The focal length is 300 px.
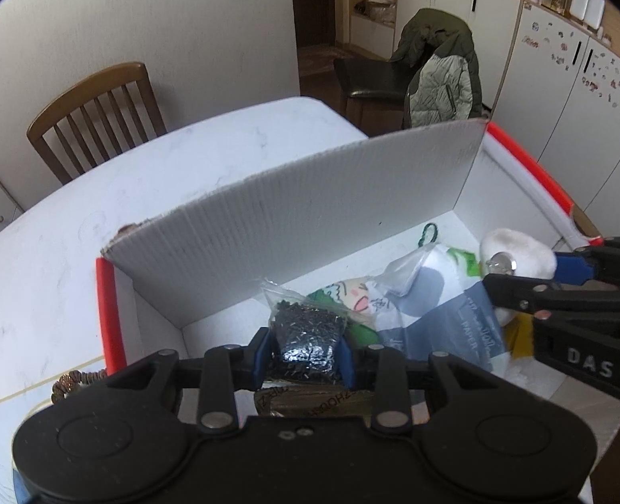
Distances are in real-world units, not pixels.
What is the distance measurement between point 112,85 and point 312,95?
1503 mm

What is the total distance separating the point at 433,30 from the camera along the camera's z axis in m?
0.889

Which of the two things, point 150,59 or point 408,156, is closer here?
point 408,156

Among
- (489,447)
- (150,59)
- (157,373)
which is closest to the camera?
(489,447)

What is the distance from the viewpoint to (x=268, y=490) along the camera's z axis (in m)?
0.039

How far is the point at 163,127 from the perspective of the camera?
32.36 inches

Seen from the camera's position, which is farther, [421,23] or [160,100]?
[421,23]

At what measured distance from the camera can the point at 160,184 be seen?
12.33 inches

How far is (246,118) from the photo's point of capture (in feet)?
1.243

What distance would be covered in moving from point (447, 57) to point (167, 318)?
1.129 m

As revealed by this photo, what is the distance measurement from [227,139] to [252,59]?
0.818 metres

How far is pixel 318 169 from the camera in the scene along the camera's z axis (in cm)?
16.4

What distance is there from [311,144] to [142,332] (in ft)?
0.903

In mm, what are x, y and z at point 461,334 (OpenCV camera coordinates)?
(80, 43, 140)

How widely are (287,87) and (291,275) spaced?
111.1cm

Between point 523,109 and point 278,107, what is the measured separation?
1624 mm

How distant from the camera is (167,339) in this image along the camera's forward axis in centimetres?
18.0

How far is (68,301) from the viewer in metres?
0.234

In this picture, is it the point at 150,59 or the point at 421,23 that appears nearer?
the point at 150,59

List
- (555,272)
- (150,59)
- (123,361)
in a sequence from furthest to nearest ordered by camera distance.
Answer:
(150,59), (555,272), (123,361)

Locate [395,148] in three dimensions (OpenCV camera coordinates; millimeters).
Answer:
(54, -66, 176)

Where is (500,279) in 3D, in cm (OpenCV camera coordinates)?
(10.5, 1.4, 13.9)

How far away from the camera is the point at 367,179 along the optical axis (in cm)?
18.7
